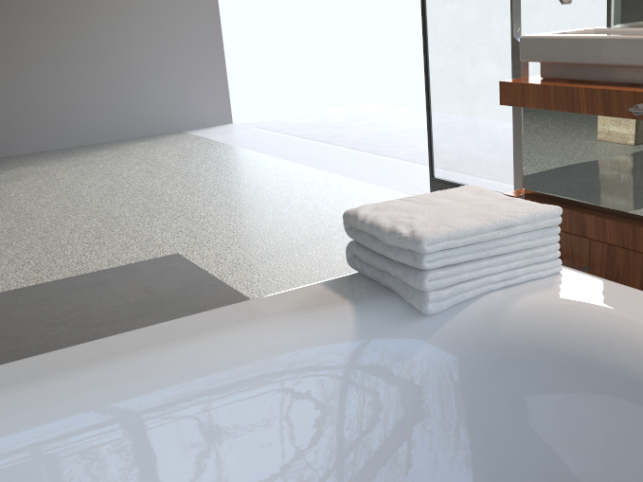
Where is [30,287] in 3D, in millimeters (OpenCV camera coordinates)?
(-1164, 187, 3445)

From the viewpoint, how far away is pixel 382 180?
483 centimetres

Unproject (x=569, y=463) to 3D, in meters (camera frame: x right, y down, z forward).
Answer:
(0.40, 0.36, 1.32)

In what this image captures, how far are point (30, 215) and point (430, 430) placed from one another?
3759mm

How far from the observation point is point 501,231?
57.7 inches

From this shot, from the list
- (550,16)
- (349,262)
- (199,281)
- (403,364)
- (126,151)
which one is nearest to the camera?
(403,364)

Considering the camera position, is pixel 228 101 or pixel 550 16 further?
pixel 228 101

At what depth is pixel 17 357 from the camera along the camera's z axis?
2.74m

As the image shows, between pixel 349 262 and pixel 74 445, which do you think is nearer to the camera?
pixel 74 445

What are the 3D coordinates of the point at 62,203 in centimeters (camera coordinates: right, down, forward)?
(-149, -22, 496)

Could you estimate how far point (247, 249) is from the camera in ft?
12.1

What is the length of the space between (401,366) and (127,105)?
6.16 m

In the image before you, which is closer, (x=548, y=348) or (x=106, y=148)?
(x=548, y=348)

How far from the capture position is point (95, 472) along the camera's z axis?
4.14ft

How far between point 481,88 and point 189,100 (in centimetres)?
261

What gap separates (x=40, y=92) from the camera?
6.84 meters

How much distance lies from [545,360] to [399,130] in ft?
17.3

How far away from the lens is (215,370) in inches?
53.5

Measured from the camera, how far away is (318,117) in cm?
757

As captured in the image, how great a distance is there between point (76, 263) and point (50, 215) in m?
1.06

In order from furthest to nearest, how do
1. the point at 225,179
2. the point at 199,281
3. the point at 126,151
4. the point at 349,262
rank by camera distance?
the point at 126,151 > the point at 225,179 > the point at 199,281 > the point at 349,262

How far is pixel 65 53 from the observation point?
6.87 metres

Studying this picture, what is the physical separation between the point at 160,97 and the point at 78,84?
2.25ft
